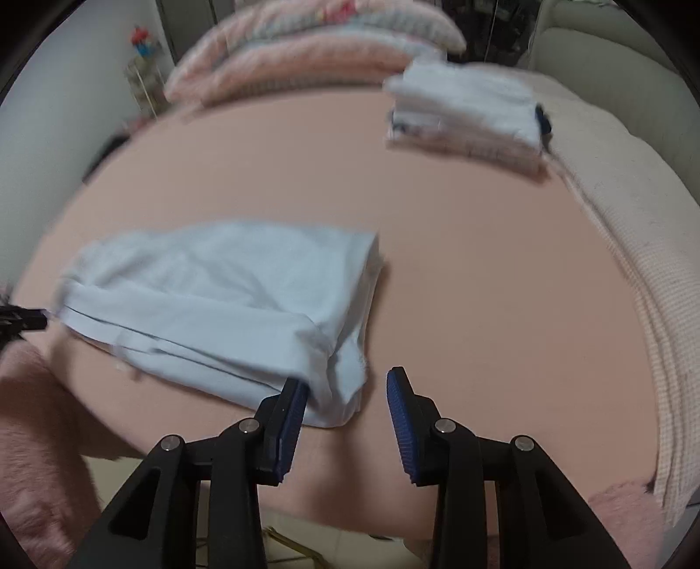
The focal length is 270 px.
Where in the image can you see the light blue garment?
(227, 297)

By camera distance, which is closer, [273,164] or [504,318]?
[504,318]

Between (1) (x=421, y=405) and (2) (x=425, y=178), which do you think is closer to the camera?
(1) (x=421, y=405)

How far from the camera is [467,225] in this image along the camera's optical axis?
24.6cm

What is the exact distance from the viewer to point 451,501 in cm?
4.7

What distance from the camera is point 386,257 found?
23.4 centimetres

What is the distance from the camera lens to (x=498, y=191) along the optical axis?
0.892ft

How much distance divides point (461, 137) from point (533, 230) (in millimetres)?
168

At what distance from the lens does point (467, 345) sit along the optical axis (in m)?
0.186

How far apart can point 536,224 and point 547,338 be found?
141 mm

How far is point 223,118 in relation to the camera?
0.556 m

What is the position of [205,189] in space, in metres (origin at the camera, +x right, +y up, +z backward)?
(-0.218, 0.171, -0.337)

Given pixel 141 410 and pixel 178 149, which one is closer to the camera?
pixel 141 410

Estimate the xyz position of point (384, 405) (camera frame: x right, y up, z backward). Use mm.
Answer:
(23, -68, -171)

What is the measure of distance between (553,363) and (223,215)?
376 mm

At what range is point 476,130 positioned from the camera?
0.918 ft

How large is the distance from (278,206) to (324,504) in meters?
0.290

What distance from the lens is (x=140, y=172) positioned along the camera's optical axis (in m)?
0.465
